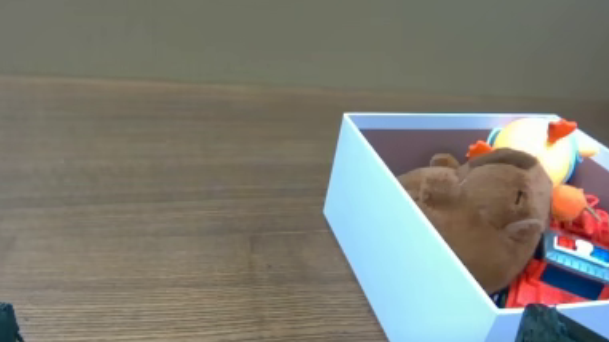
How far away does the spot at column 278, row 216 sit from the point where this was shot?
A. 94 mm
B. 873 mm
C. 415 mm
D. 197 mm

C. 415 mm

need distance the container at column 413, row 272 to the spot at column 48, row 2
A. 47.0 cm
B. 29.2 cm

A. 47.0 cm

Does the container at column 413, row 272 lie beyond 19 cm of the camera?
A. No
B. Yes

B. Yes

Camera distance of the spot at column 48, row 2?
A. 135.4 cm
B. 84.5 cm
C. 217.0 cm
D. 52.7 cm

D. 52.7 cm

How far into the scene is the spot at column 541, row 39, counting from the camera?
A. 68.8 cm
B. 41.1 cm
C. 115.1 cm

A. 68.8 cm

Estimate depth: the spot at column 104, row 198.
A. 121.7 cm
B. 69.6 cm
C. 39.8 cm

C. 39.8 cm

